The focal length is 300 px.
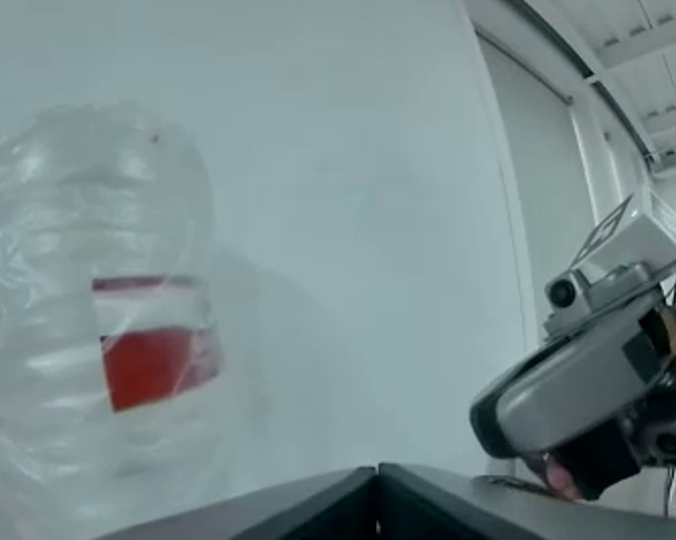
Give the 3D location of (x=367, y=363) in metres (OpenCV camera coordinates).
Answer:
(0.059, 0.192, 0.607)

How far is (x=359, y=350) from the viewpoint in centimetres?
60.5

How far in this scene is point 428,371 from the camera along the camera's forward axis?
2.201ft

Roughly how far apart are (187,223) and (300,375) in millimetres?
354

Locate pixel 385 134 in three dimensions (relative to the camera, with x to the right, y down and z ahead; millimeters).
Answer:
(114, -347, 750)

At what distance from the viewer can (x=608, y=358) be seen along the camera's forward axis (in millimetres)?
87

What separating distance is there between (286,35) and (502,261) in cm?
87.7

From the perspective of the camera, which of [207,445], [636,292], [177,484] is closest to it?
[636,292]

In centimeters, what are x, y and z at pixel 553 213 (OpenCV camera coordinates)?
(114.4, -34.0, 141.5)

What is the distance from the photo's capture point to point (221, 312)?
0.51 metres

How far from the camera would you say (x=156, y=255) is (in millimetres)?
248

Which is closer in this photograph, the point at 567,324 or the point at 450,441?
the point at 567,324

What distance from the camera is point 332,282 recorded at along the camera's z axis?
60.9 centimetres

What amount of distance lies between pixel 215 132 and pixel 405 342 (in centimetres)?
58.7

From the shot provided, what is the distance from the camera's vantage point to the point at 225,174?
559mm

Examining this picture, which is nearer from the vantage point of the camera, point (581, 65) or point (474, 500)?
point (474, 500)

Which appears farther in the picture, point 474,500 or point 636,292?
point 636,292

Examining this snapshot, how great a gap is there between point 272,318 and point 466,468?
2.185 feet

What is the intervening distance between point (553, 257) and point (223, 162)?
1.50 metres

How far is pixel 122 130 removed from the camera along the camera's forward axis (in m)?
0.23

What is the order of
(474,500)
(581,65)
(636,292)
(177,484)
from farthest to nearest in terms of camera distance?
1. (581,65)
2. (177,484)
3. (636,292)
4. (474,500)

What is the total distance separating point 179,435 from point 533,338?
106.1 cm

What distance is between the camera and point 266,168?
59.5 centimetres
